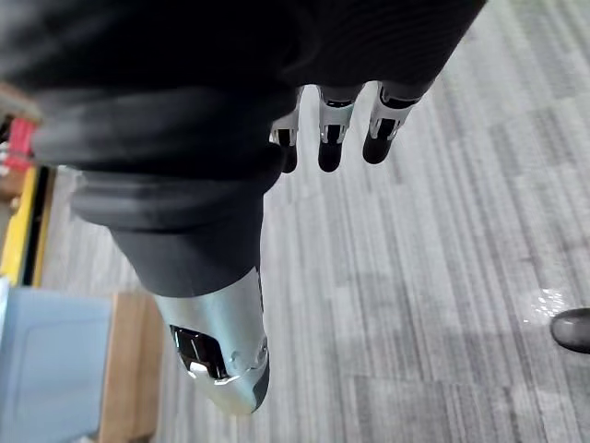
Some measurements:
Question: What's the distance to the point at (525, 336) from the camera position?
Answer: About 46.2 centimeters.

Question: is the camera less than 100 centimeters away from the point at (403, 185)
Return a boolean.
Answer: True

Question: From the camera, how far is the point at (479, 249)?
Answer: The point at (479, 249) sits about 52.7 centimeters away.

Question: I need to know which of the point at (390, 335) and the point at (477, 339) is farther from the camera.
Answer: That's the point at (390, 335).

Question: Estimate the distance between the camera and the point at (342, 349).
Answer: 65.8 centimeters from the camera.

